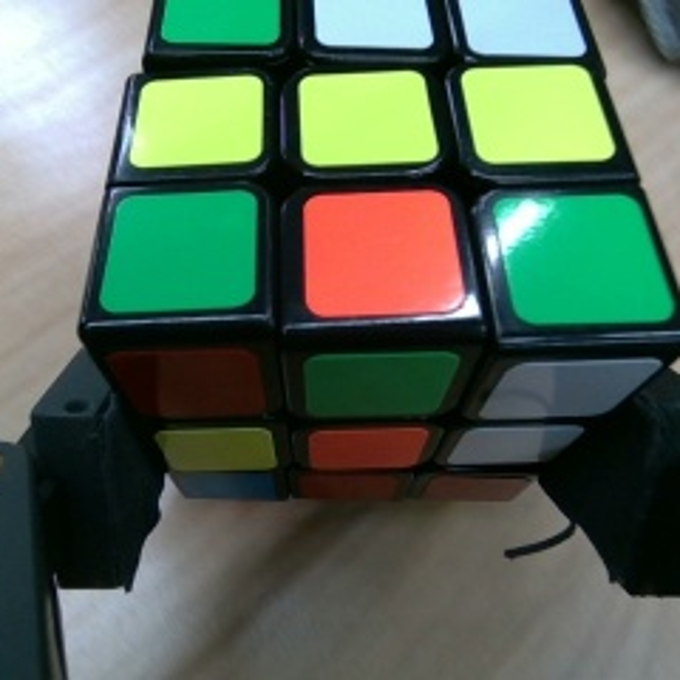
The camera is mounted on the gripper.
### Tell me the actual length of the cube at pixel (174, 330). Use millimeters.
25mm

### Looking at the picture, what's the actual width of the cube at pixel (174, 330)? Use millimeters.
17mm

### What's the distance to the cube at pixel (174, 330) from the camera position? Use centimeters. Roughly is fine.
6cm

